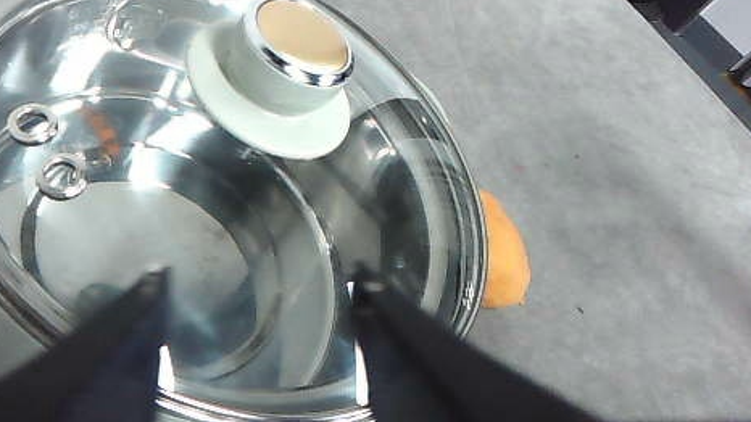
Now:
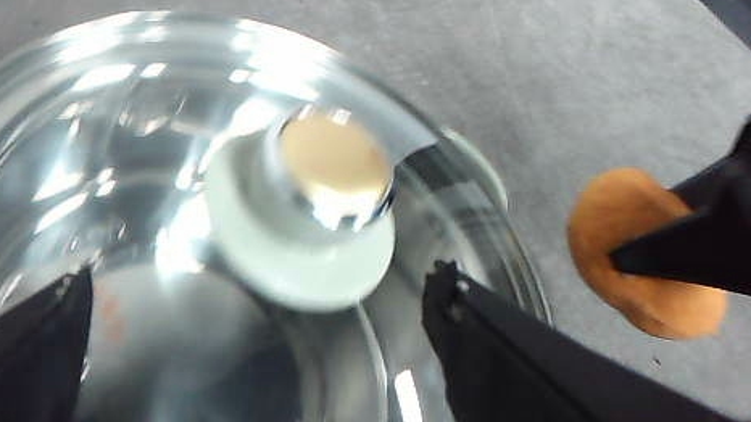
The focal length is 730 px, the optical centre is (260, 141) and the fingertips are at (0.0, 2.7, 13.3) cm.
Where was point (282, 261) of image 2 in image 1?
[255, 118]
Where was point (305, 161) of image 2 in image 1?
[279, 34]
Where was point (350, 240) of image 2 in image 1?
[311, 110]
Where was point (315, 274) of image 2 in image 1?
[280, 132]
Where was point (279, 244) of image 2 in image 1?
[253, 107]
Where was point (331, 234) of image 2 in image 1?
[296, 99]
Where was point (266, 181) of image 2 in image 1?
[247, 46]
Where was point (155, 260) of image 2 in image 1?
[129, 176]
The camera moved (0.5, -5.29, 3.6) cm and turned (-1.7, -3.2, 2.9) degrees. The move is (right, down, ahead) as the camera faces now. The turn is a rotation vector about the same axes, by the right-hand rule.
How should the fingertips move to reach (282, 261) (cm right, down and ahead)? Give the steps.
Match in image 1: (255, 118)
Lens distortion: small
Corrected for the turn = (255, 118) rotated by (1.7, 3.2, -2.9) degrees = (294, 96)
Parallax in y = 96 - 261 = -165 px
Pixels from centre = 96 - 141 = -45 px
Depth = (focal length * move down - pixels from centre * move ahead) / parallax = (730 * (-5.29) - (-45) * 3.6) / (-165) = (-3861.7 - (-162)) / (-165) = -3699.7 / (-165) = 22.4 cm
Right of the camera = (x - centre x) * depth / focal length = (282 - 260) * 22.4 / 730 = 0.7 cm
Down from the camera = (y - centre y) * depth / focal length = (261 - 141) * 22.4 / 730 = 3.7 cm
From the fingertips = (right, down, depth) - fingertips = (0.7, 3.7, 22.4) - (0.0, 2.7, 13.3) = (0.7, 1.0, 9.1) cm
Would closing now pinch that exact spot? no
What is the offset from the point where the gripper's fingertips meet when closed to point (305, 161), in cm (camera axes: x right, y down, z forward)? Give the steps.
Match in image 1: (279, 34)
Lens distortion: small
Corrected for the turn = (279, 34) rotated by (1.7, 3.2, -2.9) degrees = (314, 10)
Parallax in y = 10 - 161 = -151 px
Pixels from centre = 10 - 141 = -131 px
Depth = (focal length * move down - pixels from centre * move ahead) / parallax = (730 * (-5.29) - (-131) * 3.6) / (-151) = (-3861.7 - (-471.6)) / (-151) = -3390.1 / (-151) = 22.5 cm
Right of the camera = (x - centre x) * depth / focal length = (305 - 260) * 22.5 / 730 = 1.4 cm
Down from the camera = (y - centre y) * depth / focal length = (161 - 141) * 22.5 / 730 = 0.6 cm
From the fingertips = (right, down, depth) - fingertips = (1.4, 0.6, 22.5) - (0.0, 2.7, 13.3) = (1.4, -2.1, 9.2) cm
Would closing now pinch that exact spot? no
